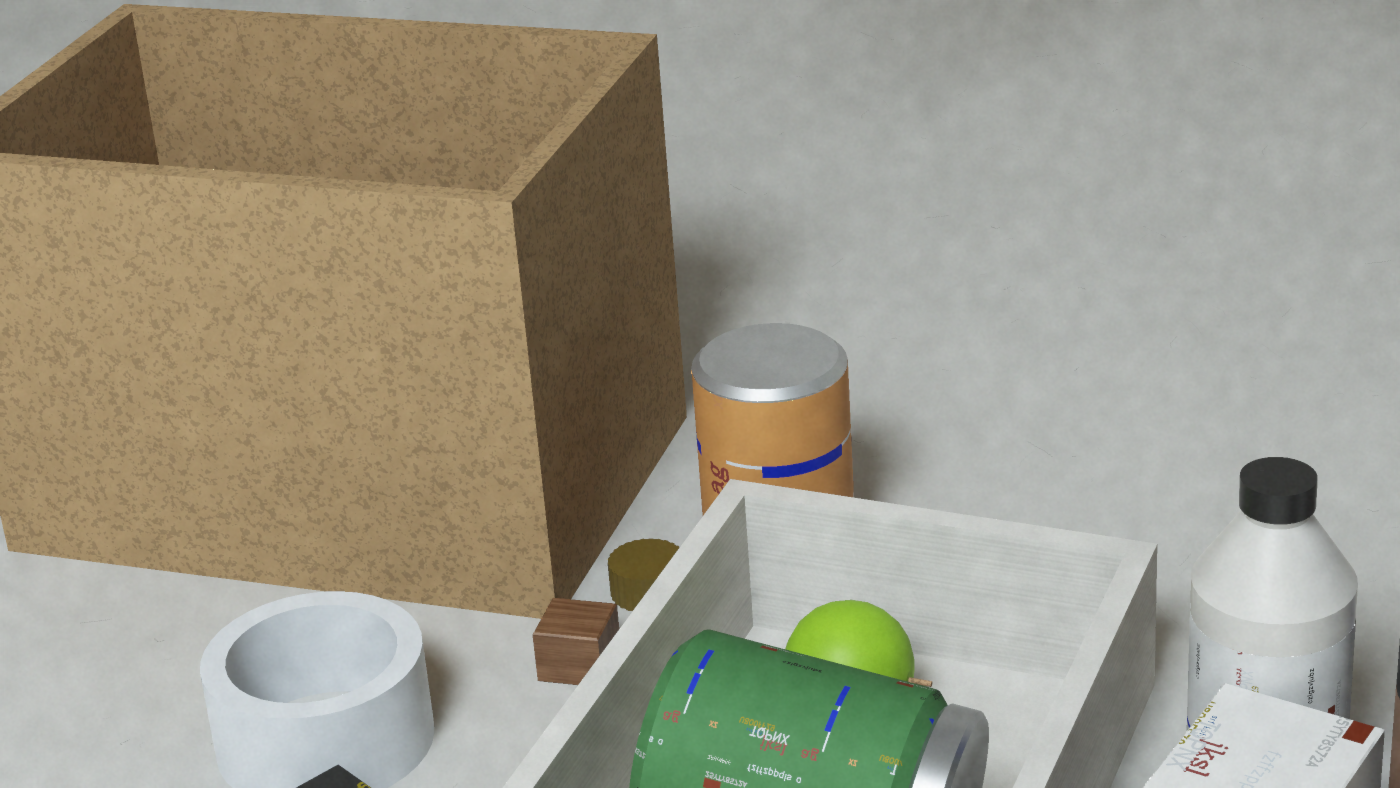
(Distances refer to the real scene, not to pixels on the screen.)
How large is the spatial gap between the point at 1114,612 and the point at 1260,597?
87mm

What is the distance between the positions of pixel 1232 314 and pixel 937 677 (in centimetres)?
39.0

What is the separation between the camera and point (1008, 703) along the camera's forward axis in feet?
3.910

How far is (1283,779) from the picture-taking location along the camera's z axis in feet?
3.320

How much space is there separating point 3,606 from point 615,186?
1.202ft

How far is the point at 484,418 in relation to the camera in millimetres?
1234

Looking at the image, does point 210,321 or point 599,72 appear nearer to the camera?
point 210,321

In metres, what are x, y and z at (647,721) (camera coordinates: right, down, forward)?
(-0.020, 0.122, 1.000)

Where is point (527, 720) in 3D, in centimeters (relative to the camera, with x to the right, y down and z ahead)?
(-7.8, 14.7, 121.0)

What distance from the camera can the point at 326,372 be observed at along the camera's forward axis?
4.098 feet

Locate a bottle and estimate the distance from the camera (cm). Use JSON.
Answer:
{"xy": [1273, 599], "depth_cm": 104.7}

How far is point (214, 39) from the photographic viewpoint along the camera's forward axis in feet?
4.616

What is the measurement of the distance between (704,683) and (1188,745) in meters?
0.192

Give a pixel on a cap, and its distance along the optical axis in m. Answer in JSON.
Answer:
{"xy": [637, 569], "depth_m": 1.279}

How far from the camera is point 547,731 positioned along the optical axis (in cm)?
107.4

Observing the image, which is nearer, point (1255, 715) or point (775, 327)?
point (1255, 715)

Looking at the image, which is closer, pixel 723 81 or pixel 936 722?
pixel 936 722

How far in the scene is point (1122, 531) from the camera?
1.315m

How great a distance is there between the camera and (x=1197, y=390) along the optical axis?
1.432 m
